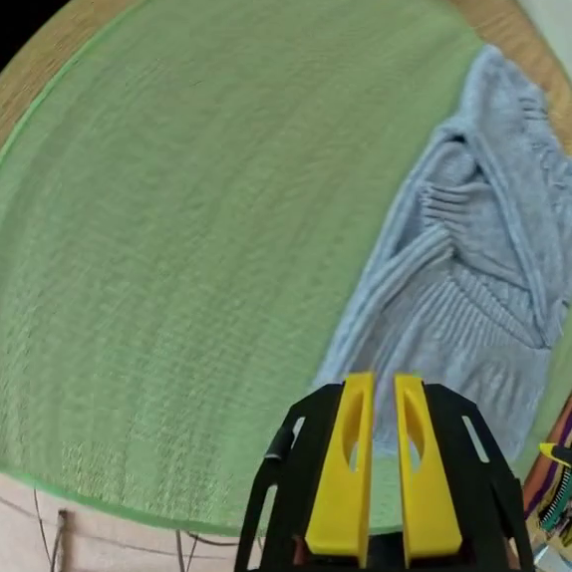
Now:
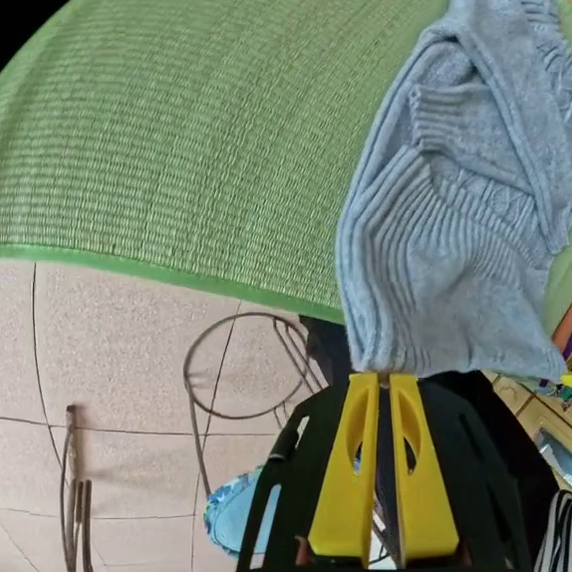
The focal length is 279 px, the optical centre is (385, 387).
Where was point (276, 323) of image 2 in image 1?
hidden
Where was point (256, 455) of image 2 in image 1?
out of view
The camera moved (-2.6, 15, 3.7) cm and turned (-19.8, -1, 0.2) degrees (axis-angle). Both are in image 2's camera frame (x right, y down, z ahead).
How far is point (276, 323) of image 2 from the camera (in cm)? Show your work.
In image 1: hidden, so can't triangulate
Depth ~ 79.1 cm
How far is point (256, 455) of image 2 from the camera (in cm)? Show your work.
In image 1: out of view, so can't triangulate
Depth ~ 112.6 cm
